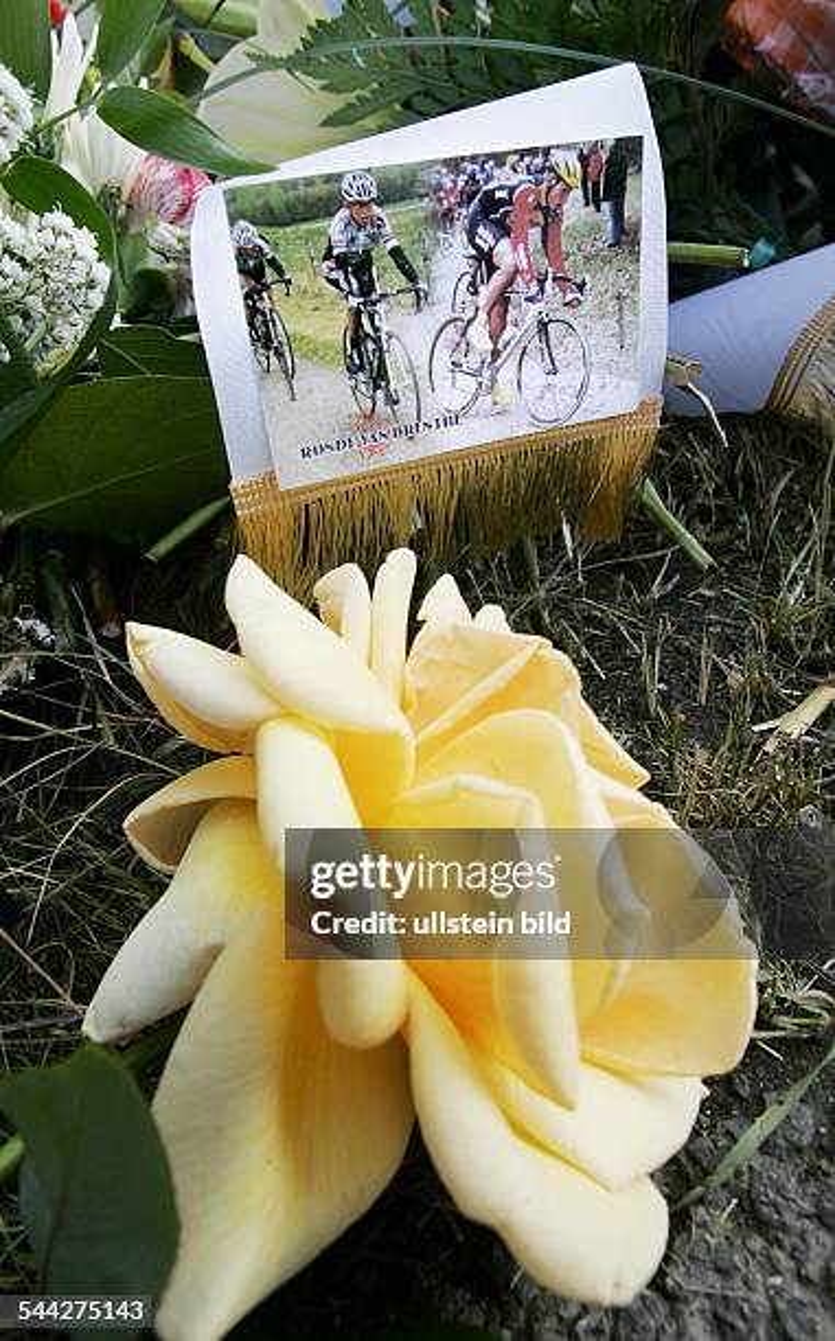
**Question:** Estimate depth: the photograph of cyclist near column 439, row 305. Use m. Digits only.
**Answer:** 0.791

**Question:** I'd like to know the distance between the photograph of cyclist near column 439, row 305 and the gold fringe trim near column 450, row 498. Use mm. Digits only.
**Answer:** 71

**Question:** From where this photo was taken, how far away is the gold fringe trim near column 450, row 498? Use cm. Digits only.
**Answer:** 81.7

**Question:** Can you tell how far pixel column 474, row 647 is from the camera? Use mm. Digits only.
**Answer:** 607

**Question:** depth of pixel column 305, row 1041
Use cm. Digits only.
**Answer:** 58.1

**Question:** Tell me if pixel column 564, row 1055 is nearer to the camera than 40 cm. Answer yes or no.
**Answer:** no

